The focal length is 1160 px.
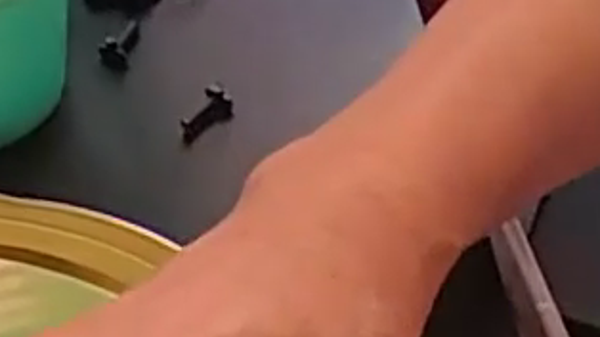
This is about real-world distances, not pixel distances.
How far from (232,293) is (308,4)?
8.88 inches

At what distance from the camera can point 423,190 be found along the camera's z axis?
9.68 inches

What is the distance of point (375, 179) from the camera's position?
24.5cm

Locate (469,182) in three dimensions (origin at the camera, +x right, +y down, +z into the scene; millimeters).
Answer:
(36, 3, 254)

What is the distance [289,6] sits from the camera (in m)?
0.423

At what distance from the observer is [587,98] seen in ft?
0.940

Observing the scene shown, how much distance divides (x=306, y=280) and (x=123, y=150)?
0.192 meters

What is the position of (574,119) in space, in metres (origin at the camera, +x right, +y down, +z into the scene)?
(0.066, -0.012, 0.288)

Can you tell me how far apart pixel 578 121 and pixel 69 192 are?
0.182m

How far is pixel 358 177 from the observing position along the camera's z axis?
9.64 inches

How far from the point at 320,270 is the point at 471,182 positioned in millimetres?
48

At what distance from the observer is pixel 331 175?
9.78 inches

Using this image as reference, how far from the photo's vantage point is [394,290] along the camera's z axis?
229mm

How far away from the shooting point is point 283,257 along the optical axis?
22.6 centimetres

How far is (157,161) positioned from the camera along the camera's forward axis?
403 mm

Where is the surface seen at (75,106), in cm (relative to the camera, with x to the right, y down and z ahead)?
(-7.8, -2.2, 39.9)

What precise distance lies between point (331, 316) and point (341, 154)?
49 millimetres
